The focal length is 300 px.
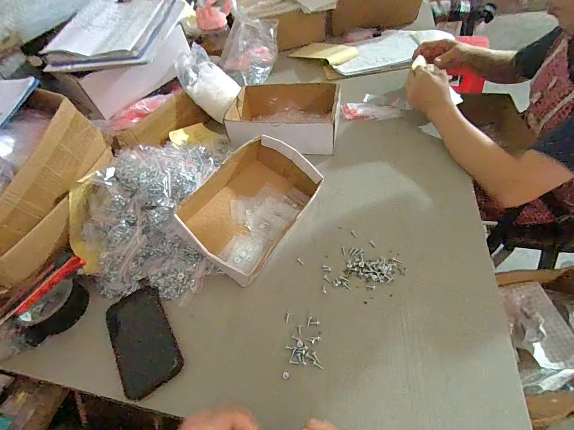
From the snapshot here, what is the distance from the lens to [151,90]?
0.78 metres

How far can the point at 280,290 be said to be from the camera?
19.01 inches

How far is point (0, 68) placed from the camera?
2.237 feet

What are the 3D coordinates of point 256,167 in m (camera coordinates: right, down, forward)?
(-0.062, -0.097, 0.603)

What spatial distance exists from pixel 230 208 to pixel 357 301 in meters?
0.28

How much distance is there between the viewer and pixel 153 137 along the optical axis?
0.71m

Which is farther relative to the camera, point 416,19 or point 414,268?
point 416,19

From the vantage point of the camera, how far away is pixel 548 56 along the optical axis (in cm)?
70.5

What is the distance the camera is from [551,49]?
0.70 meters

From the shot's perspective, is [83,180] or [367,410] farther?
[83,180]

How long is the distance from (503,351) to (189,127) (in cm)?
80.1

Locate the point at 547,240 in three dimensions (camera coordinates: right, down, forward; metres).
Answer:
(0.731, 0.071, 0.832)

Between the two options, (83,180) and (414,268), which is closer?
(414,268)

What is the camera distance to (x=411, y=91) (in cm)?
68.4

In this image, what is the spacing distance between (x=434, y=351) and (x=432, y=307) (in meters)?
0.06

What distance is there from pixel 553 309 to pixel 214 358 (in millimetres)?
905

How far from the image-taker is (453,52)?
77.6 cm

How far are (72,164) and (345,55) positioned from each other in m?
0.87

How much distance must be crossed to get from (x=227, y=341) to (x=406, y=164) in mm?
518

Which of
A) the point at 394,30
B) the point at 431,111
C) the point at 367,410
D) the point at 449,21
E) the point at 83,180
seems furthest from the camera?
the point at 449,21

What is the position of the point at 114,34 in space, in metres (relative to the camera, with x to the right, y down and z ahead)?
(-0.431, -0.452, 0.738)

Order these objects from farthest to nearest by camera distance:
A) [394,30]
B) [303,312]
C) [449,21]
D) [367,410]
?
[449,21] > [394,30] > [303,312] > [367,410]

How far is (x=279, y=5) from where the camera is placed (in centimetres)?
105.8
